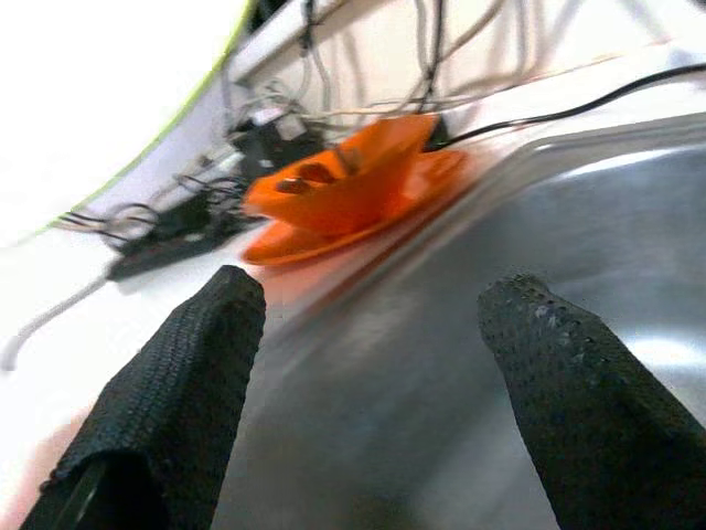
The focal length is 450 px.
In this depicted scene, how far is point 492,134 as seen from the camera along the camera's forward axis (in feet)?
1.463

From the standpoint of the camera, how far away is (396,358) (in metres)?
0.284

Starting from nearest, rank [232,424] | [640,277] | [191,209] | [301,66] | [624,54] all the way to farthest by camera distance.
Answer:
[232,424]
[640,277]
[624,54]
[191,209]
[301,66]

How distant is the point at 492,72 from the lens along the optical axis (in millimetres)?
464

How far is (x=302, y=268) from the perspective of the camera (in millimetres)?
356

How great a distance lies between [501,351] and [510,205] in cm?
24.5

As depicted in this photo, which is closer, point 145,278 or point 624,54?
point 624,54

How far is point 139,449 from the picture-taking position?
5.5 centimetres

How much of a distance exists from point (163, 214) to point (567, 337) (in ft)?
1.995

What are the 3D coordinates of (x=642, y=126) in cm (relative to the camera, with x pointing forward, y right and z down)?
(30.2, 20.3, -9.4)

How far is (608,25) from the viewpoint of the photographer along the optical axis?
359mm

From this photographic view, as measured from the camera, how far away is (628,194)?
29.1cm

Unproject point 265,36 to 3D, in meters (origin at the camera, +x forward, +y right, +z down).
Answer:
(0.699, -0.132, -0.356)

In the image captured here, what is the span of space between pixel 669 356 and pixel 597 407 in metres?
0.315

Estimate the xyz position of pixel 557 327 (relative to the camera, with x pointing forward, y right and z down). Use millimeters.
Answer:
(74, 35, 11)

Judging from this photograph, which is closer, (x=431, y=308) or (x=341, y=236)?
(x=431, y=308)

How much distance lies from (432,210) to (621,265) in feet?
0.458

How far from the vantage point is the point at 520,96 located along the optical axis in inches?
17.49

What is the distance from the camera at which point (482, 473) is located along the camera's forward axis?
31.9cm

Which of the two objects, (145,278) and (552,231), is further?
(145,278)

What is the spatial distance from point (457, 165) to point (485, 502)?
27.3 centimetres

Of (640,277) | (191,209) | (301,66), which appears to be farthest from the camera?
(301,66)

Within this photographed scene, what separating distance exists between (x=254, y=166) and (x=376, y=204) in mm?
432
